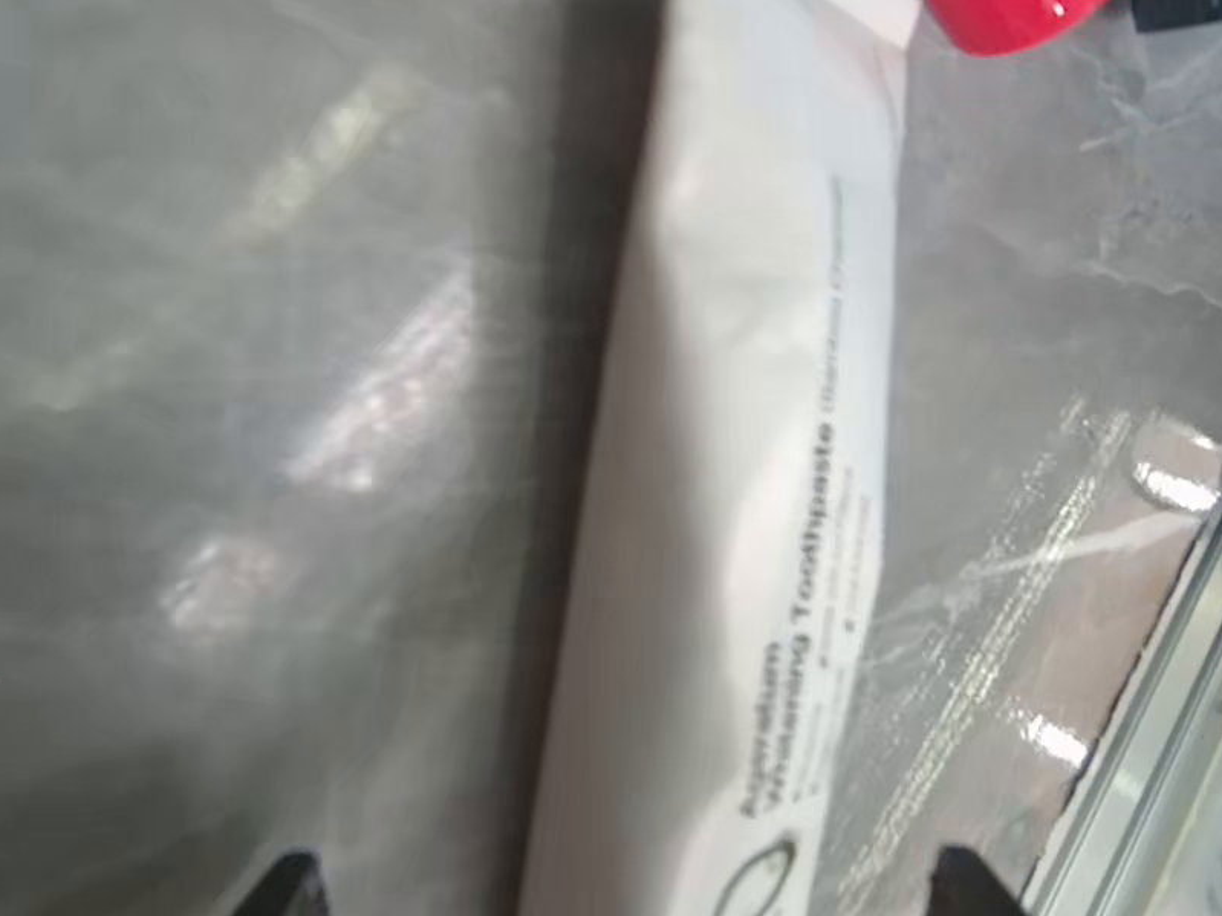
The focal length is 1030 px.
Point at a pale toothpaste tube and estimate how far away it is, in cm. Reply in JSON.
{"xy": [741, 421], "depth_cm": 10.9}
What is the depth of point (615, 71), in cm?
11.8
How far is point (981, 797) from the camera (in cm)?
20.0
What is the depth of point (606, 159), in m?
0.12
